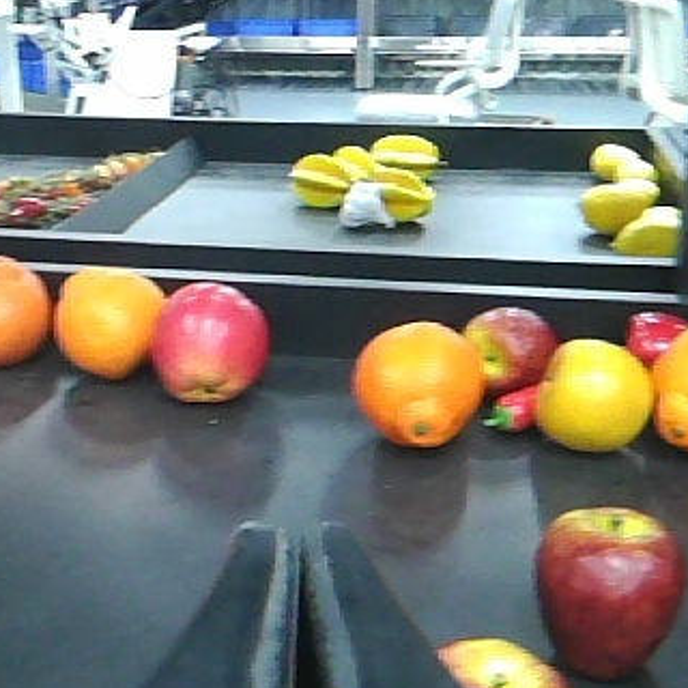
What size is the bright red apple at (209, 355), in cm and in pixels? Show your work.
Real size ≈ 9.5 cm
Edge pixels: (209, 282), (209, 400)
Size in pixels = 400 − 282 = 118 px
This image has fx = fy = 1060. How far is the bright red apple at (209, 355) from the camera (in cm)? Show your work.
Distance = focal length × real size ÷ size in pixels = 1060 × 9.5 ÷ 118 = 85.3 cm
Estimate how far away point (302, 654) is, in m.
0.102
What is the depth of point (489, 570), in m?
0.637
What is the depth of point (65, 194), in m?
1.449
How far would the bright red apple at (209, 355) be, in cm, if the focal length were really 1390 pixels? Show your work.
Distance = focal length × real size ÷ size in pixels = 1390 × 9.5 ÷ 118 = 111.9 cm
